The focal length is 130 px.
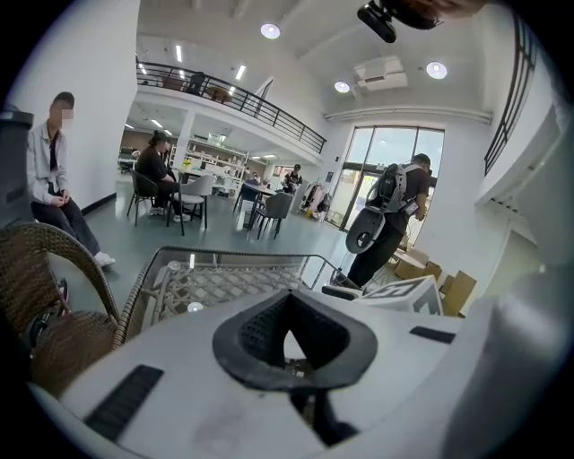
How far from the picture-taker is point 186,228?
1.596 m

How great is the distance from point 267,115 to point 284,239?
14.224ft

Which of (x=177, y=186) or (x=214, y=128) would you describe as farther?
(x=214, y=128)

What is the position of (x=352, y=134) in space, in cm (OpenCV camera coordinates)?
(257.4, -370.6, 454.0)

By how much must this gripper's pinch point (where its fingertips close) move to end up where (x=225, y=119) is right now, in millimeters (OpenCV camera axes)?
(-1761, -3032, 2865)

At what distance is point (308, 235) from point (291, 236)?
1.853 ft

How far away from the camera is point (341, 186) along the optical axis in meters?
5.025

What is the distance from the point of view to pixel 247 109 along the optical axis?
3.305 metres

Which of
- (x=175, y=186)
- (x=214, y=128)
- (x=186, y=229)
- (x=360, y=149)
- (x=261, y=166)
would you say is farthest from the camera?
(x=261, y=166)

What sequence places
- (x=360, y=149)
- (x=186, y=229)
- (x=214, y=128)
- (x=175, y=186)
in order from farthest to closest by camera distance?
(x=360, y=149) → (x=214, y=128) → (x=186, y=229) → (x=175, y=186)

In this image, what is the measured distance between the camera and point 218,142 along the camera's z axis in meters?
3.244

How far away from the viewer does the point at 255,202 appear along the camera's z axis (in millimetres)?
2356

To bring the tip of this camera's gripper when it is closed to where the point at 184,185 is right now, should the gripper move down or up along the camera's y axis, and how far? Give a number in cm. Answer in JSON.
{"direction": "up", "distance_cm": 50.0}

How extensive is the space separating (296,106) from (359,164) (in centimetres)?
325.9

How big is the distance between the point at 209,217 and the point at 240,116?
309.7cm

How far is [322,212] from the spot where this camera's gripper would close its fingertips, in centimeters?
510.0

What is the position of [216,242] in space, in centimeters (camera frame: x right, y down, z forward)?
(-90.8, 19.8, 158.1)

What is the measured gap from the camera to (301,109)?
429.3cm

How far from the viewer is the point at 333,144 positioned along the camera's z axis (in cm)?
507.9

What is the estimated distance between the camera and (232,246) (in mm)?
1637

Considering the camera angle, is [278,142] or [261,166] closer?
[278,142]

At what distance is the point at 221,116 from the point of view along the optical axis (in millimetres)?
2888

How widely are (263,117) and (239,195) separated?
314.7 cm

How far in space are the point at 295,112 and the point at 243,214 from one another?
4488 mm

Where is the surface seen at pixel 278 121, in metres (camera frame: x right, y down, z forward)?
(-0.366, -3.735, 4.078)

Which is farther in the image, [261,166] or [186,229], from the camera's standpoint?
[261,166]

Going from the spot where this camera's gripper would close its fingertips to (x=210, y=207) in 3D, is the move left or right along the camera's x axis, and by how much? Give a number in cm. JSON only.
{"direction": "left", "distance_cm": 169.6}
